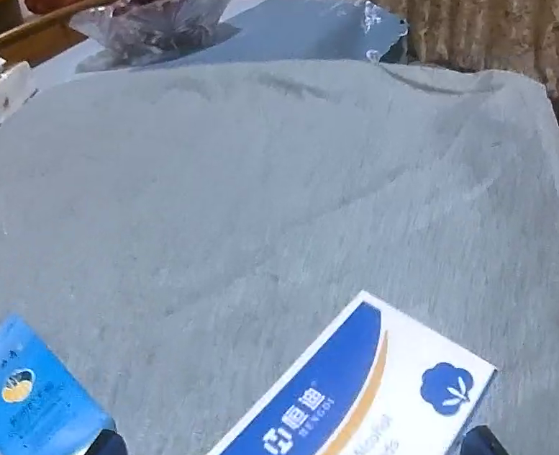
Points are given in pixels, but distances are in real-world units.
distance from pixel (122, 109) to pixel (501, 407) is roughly 40.9cm
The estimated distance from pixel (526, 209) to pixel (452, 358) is 12.1cm.
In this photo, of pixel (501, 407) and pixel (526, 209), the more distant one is pixel (526, 209).
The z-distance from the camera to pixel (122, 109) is 41.4cm.
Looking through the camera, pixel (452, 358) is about 12.4cm away.
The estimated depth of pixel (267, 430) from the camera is 11.3cm.
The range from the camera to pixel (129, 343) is 18.5cm.
